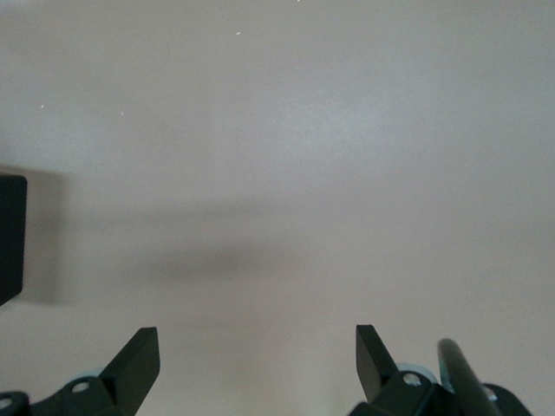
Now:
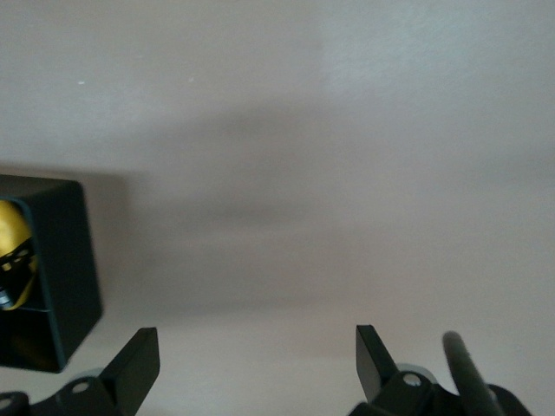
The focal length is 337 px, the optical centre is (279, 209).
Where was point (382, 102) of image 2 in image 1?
[247, 138]
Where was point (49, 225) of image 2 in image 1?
out of view
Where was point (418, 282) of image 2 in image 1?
[274, 266]
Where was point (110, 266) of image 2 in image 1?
[37, 248]
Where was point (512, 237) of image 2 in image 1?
[333, 234]
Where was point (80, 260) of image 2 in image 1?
[12, 236]
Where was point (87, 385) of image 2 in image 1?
on the gripper
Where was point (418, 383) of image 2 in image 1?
on the gripper
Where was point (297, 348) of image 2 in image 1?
[185, 324]
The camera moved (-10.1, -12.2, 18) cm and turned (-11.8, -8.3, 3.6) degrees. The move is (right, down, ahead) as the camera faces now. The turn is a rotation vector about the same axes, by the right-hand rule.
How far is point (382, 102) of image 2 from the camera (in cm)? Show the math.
In image 1: (247, 138)
Lens distortion: small
With the camera's turn undone = (247, 138) rotated by (11.8, 8.3, -3.6) degrees = (289, 62)
Parallax in x = 289 - 382 = -93 px
Pixels from centre = 289 - 279 = 10 px
Depth = (focal length * move right - pixels from centre * move ahead) / parallax = (337 * (-10.1) - 10 * 18) / (-93) = (-3403.7 - 180) / (-93) = -3583.7 / (-93) = 38.5 cm
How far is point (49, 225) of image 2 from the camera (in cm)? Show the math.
In image 1: out of view, so can't triangulate
Depth by eye ~ 39.3 cm
